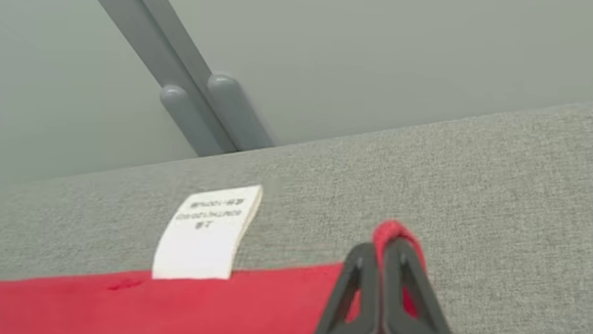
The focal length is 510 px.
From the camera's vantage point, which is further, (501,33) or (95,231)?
(501,33)

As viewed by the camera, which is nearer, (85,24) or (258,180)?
(258,180)

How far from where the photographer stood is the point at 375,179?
272mm

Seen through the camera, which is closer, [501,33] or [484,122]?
[484,122]

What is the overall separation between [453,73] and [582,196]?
1.324 feet

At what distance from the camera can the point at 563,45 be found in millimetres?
546

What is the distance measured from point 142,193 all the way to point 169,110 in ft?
1.283

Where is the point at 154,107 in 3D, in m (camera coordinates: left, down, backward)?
(0.188, -0.078, -0.715)

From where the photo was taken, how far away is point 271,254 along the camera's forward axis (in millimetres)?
251

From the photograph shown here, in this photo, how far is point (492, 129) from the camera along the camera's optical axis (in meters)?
0.277

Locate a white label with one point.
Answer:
(206,235)

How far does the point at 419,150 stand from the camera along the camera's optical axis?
280 mm

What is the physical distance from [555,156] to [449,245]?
7.9 centimetres

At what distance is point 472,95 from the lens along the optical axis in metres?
0.615

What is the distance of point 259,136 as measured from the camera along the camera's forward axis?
0.719 metres

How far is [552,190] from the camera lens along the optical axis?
0.227 m

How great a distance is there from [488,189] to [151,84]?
0.541 meters

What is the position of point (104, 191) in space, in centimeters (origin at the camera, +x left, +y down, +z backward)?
(12.4, 1.7, -34.7)
